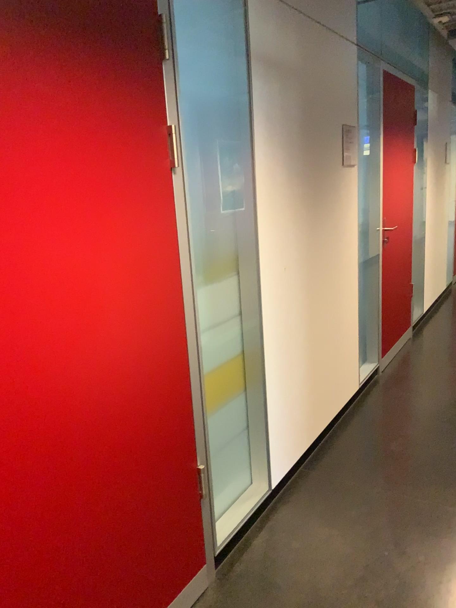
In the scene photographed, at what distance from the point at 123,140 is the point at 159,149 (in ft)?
0.48

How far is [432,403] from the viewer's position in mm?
3174

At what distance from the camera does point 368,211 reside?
330 cm

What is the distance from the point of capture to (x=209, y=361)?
78.9 inches

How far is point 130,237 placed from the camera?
142 centimetres

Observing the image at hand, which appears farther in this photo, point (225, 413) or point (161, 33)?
point (225, 413)

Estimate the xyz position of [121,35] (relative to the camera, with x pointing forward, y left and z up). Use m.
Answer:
(1.34, 0.28, 0.69)

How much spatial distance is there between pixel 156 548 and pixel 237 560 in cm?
51

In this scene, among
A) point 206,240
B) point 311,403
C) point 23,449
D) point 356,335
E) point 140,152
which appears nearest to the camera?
point 23,449

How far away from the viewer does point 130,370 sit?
1.45 m

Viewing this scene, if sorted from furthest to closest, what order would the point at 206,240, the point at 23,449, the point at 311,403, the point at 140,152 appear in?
the point at 311,403 > the point at 206,240 > the point at 140,152 > the point at 23,449

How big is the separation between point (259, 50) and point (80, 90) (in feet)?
3.25

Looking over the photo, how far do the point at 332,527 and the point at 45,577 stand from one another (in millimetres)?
1291

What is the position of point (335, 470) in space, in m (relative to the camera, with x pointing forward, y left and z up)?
(2.54, -0.54, -0.87)

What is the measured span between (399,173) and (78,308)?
3211 mm

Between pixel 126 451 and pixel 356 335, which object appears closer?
pixel 126 451

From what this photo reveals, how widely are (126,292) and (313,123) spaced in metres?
1.50

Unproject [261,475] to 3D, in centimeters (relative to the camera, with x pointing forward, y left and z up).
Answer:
(227, -15, -80)

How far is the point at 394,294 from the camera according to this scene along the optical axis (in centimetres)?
402

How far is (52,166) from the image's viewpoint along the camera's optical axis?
1.17 meters

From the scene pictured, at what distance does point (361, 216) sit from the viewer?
319cm

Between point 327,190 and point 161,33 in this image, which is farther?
point 327,190

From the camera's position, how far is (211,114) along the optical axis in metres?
1.88
